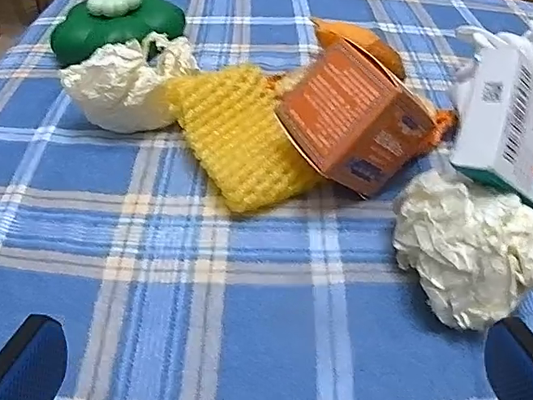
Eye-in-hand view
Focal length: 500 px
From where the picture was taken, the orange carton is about 20cm away.
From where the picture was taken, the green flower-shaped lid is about 31cm away.
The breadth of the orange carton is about 6cm.
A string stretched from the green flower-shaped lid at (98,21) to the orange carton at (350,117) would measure 20cm.
